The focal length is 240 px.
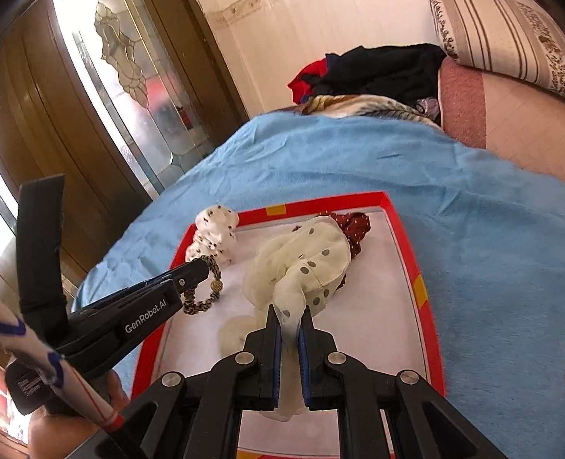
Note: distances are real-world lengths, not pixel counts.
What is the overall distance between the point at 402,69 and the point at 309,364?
2.214 ft

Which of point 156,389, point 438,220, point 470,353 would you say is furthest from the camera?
point 438,220

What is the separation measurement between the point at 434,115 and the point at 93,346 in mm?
644

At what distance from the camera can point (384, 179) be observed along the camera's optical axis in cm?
30.8

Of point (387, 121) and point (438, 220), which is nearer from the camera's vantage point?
point (438, 220)

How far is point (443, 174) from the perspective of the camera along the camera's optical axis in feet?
0.966

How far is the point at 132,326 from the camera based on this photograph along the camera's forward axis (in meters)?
0.087

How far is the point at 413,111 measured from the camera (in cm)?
42.2

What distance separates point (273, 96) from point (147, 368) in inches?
44.54

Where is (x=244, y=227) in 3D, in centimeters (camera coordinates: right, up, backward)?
(-5.1, 0.3, -31.3)

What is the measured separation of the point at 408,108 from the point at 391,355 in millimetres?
507

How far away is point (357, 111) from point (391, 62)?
0.199 metres

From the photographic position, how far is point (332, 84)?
580 mm

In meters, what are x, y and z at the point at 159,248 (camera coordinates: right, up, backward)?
(-0.209, -0.028, -0.360)

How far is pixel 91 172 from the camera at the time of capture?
23.87 inches

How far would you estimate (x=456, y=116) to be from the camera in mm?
361

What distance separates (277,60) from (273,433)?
1.126 meters

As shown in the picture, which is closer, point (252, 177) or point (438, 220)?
point (438, 220)

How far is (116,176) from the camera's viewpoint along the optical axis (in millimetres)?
687

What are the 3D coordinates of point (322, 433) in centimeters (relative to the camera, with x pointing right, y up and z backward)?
(2.9, -14.7, -12.1)

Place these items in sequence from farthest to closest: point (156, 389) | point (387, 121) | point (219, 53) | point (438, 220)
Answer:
point (219, 53)
point (387, 121)
point (438, 220)
point (156, 389)

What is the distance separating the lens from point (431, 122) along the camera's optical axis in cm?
40.3

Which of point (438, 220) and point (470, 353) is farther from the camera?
point (438, 220)
